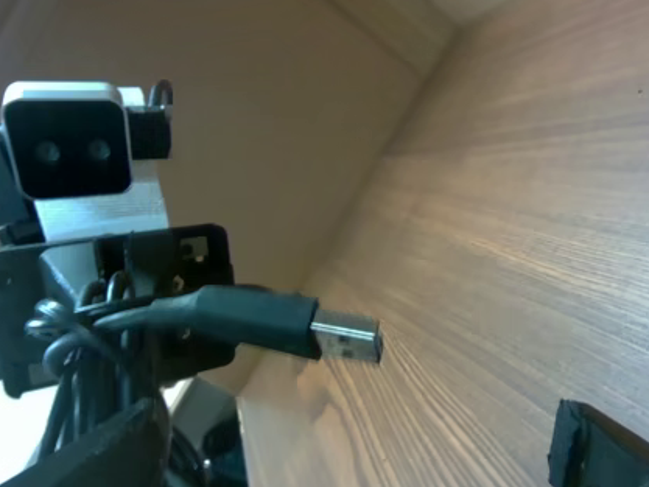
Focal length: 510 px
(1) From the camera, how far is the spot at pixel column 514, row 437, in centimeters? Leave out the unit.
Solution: 33.3
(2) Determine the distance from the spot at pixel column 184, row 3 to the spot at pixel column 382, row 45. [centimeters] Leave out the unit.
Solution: 32.1
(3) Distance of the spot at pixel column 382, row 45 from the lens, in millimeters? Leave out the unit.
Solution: 853
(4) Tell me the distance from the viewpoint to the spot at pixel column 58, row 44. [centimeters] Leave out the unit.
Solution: 78.3
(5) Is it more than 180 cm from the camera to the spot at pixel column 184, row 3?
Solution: No
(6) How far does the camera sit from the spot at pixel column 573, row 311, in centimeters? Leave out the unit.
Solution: 34.2
